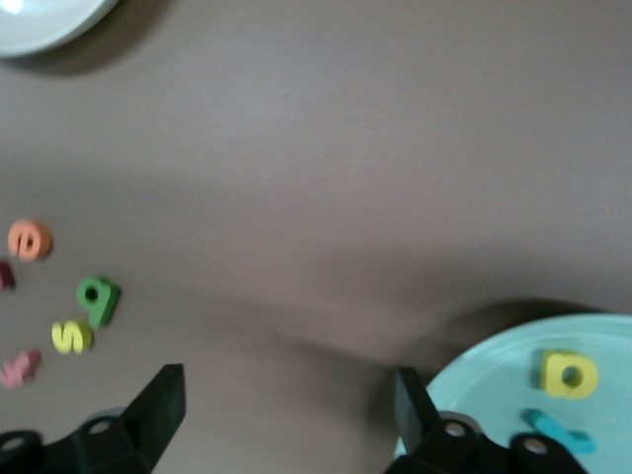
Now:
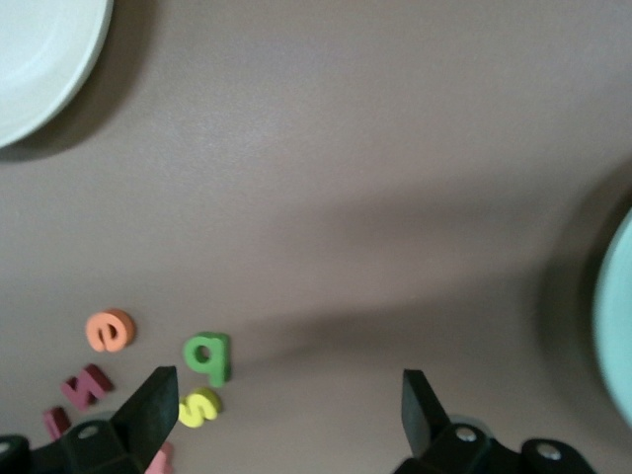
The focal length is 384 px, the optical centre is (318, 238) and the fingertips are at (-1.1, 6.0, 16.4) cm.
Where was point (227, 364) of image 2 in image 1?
[109, 313]
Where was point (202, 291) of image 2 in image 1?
[114, 244]
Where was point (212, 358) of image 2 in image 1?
[98, 302]
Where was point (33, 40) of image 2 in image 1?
out of view
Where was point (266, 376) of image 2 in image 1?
[136, 337]
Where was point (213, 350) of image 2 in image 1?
[102, 295]
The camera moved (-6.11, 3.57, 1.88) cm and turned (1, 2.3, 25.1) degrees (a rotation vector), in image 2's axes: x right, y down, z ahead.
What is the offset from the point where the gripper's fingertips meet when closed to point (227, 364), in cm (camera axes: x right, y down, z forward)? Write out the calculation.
Match in image 1: (109, 313)
Lens distortion: small
Corrected for the turn = (109, 313) rotated by (-1, -2.3, -25.1) degrees = (143, 409)
Parallax in x = 143 - 227 = -84 px
Pixels from centre = 143 - 318 = -175 px
Depth = (focal length × move right - pixels from centre × move ahead) / parallax = (384 × (-6.11) - (-175) × 1.88) / (-84) = (-2346.24 - (-329)) / (-84) = -2017.24 / (-84) = 24.0 cm
Right of the camera = (x - centre x) × depth / focal length = (227 - 318) × 24.0 / 384 = -5.7 cm
Down from the camera = (y - centre y) × depth / focal length = (364 - 238) × 24.0 / 384 = 7.9 cm
Offset = (right, down, depth) - fingertips = (-5.7, 7.9, 24.0) - (-1.1, 6.0, 16.4) = (-4.6, 1.9, 7.6) cm
Between the fingers? no
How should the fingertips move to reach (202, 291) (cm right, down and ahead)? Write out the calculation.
Match in image 1: (114, 244)
Lens distortion: small
Corrected for the turn = (114, 244) rotated by (-1, -2.3, -25.1) degrees = (118, 342)
Parallax in x = 118 - 202 = -84 px
Pixels from centre = 118 - 318 = -200 px
Depth = (focal length × move right - pixels from centre × move ahead) / parallax = (384 × (-6.11) - (-200) × 1.88) / (-84) = (-2346.24 - (-376)) / (-84) = -1970.24 / (-84) = 23.5 cm
Right of the camera = (x - centre x) × depth / focal length = (202 - 318) × 23.5 / 384 = -7.1 cm
Down from the camera = (y - centre y) × depth / focal length = (291 - 238) × 23.5 / 384 = 3.2 cm
Offset = (right, down, depth) - fingertips = (-7.1, 3.2, 23.5) - (-1.1, 6.0, 16.4) = (-6.0, -2.8, 7.1) cm
Between the fingers? no
